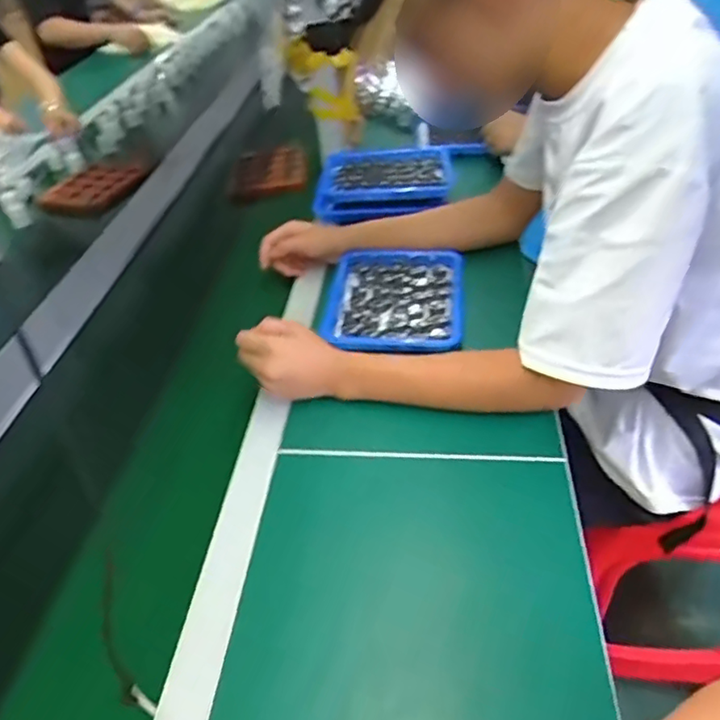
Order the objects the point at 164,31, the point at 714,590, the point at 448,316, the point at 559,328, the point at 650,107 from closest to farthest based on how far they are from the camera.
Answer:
the point at 650,107
the point at 559,328
the point at 448,316
the point at 714,590
the point at 164,31

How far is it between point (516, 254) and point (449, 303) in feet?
0.584

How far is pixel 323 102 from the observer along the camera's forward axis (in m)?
1.073

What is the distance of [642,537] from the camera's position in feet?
2.710

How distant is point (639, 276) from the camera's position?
0.512m

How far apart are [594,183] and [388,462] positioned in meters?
0.328

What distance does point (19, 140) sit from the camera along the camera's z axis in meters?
1.345

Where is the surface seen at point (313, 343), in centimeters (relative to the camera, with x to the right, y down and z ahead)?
(-5.1, -1.8, 66.6)

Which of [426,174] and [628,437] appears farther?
[426,174]

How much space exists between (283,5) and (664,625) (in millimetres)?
1365

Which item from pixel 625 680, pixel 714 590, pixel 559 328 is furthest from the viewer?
pixel 714 590

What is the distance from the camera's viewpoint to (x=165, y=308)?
113.0cm

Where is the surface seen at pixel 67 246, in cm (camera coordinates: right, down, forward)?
(-58.2, -22.6, 119.4)

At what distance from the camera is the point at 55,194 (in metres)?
1.202

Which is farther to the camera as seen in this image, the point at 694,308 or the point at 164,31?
the point at 164,31

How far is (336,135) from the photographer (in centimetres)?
111.4

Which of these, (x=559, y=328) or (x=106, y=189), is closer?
(x=559, y=328)

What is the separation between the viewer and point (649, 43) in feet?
1.835

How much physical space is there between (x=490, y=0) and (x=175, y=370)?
0.758 m

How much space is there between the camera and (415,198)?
100.3cm

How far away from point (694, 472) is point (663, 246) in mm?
354

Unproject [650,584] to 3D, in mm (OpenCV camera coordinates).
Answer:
(579, 449, 1199)

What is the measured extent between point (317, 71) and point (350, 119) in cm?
11.2
